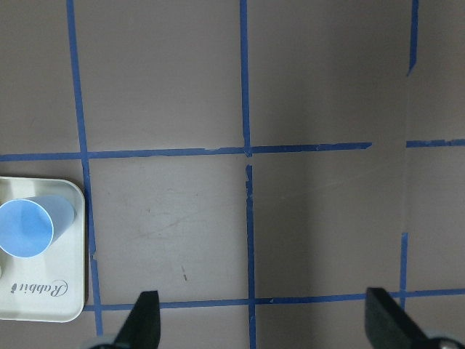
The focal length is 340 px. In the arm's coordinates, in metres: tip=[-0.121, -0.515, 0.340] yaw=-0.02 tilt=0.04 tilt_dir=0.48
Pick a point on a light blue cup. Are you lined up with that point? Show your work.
Light blue cup: pixel (33, 222)
Where the gripper would land: (236, 191)
Error right in the picture ~ -0.297 m
Error up in the picture ~ -0.035 m
Picture right, in the arm's axes = (cos(yaw), sin(yaw)) = (cos(-0.02), sin(-0.02)) = (1.000, -0.020)
Picture up, in the arm's axes = (-sin(yaw), cos(yaw)) = (0.020, 1.000)
Move = error right * picture right + error up * picture up = -0.297 * (1.000, -0.020) + (-0.035) * (0.020, 1.000) = (-0.298, -0.029) m
Target = tip + move = (-0.121, -0.515) + (-0.298, -0.029) = (-0.419, -0.544) m
Distance to move = sqrt((-0.298)**2 + (-0.029)**2) = 0.299 m
Lined up (within 0.02 m)? 0.299 >= 0.02, so no
